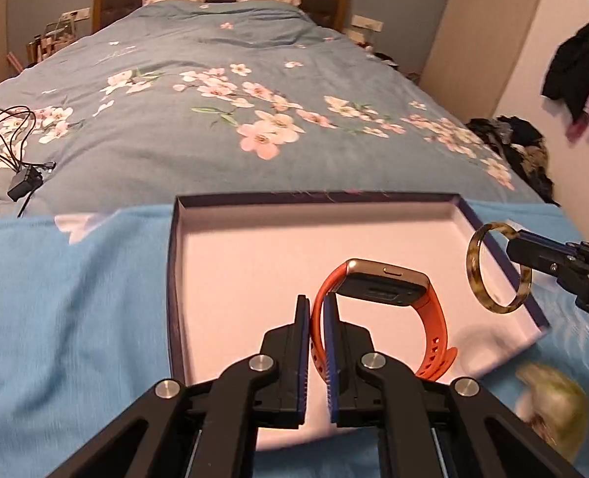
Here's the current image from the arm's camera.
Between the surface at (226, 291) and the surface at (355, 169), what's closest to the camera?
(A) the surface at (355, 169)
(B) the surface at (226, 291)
B
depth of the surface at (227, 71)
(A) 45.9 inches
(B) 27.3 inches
B
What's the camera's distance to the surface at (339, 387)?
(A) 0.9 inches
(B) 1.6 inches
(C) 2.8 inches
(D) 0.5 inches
C
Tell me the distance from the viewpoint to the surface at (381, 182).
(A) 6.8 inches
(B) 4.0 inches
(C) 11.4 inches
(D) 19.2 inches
D
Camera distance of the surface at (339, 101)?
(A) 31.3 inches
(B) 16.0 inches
A
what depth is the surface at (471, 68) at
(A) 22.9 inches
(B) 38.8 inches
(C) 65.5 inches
C
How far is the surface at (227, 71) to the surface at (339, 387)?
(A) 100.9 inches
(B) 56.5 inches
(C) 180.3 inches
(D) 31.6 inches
D
